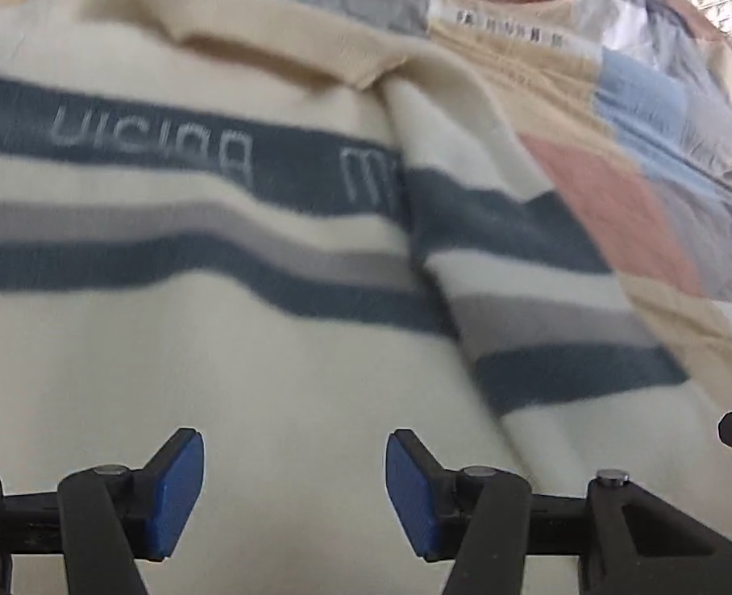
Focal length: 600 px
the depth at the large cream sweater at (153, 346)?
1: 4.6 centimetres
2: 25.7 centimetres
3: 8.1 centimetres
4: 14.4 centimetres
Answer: 2
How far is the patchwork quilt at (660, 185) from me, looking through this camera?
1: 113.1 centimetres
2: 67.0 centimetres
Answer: 2
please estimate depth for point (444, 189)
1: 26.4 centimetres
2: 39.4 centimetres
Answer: 2
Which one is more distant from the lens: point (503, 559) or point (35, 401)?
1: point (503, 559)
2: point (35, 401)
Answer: 2
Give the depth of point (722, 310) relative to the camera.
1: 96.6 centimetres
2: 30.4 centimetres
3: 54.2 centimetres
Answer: 3
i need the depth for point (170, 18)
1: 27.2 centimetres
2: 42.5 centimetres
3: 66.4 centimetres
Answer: 2
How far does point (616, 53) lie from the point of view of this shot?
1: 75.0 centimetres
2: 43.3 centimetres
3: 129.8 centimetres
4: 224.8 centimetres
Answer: 1
